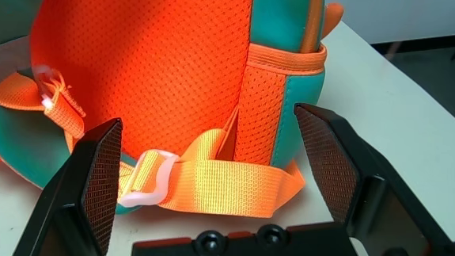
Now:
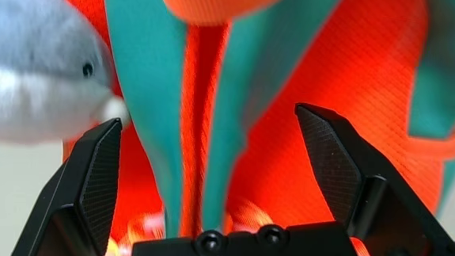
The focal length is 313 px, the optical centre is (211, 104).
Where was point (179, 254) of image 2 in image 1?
on the gripper
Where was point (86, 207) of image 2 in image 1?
on the gripper
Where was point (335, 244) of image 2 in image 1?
on the gripper
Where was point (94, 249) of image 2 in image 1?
on the gripper
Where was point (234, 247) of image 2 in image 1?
on the gripper
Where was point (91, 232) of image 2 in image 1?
on the gripper
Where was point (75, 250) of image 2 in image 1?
on the gripper
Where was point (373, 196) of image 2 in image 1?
on the gripper
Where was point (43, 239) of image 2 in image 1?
on the gripper
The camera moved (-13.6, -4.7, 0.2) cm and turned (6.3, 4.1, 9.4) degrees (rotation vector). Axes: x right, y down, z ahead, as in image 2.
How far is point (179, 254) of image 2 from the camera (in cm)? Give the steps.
Same point in image 1: it moves with the camera, so can't triangulate
Depth ~ 6.3 cm
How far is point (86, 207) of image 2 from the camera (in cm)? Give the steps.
Same point in image 1: it moves with the camera, so can't triangulate
Depth ~ 8.5 cm
